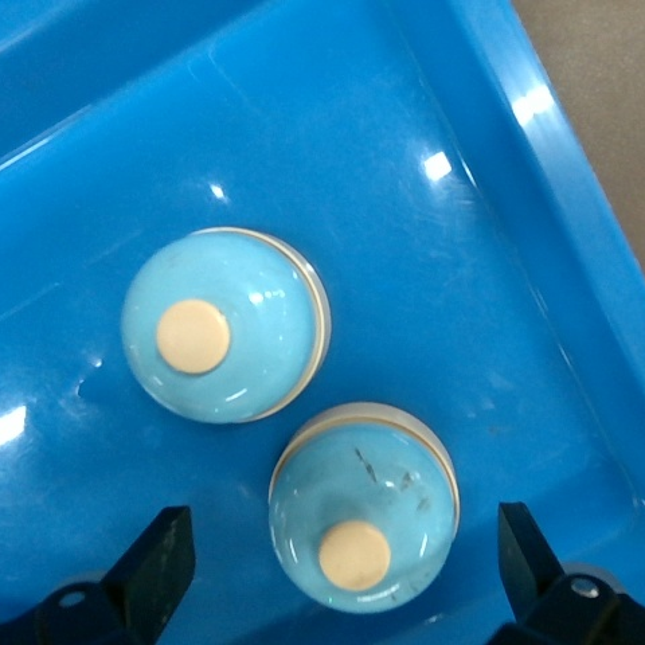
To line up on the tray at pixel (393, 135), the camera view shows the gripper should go up.
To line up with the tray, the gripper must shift right.
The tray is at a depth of 17.4 cm.
